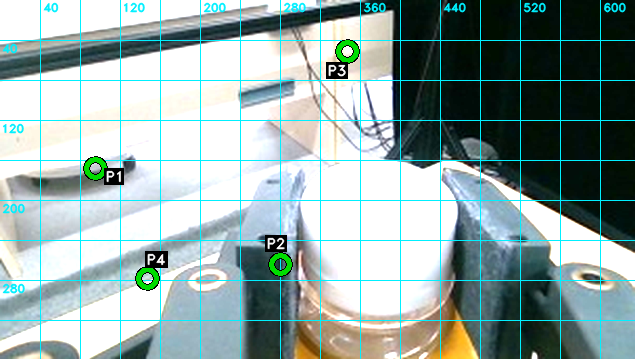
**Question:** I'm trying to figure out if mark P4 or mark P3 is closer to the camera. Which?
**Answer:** mark P4

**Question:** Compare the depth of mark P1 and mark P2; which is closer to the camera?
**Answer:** mark P2

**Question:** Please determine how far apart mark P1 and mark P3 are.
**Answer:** ~1.08 meters

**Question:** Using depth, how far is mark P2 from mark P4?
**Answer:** ~1.40 meters

